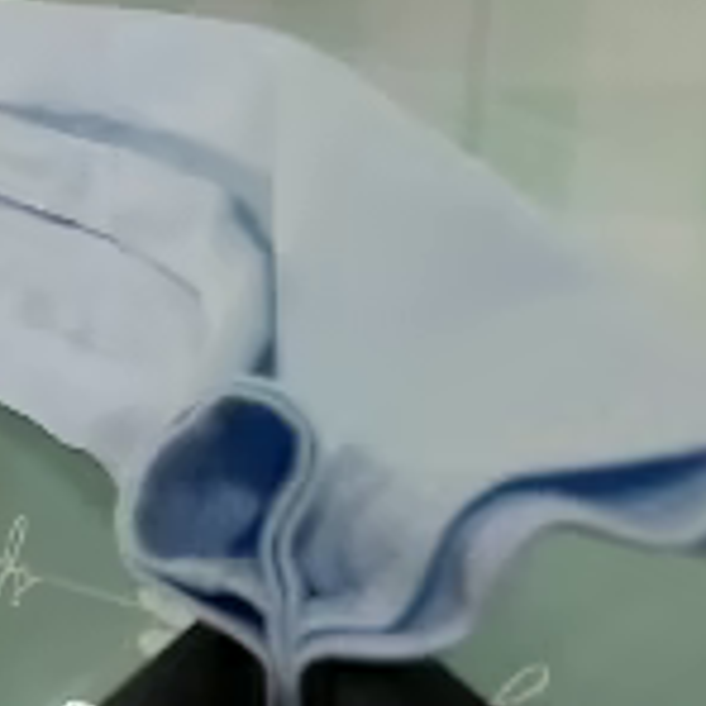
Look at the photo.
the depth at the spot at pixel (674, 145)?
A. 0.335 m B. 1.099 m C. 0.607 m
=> A
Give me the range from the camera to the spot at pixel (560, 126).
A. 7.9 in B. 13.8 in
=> B
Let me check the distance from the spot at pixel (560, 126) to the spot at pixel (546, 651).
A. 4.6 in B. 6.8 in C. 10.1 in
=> B
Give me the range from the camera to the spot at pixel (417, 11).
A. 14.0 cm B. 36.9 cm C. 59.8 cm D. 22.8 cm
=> B
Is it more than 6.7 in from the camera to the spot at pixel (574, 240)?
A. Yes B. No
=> A
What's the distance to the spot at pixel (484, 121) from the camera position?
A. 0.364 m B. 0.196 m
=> A
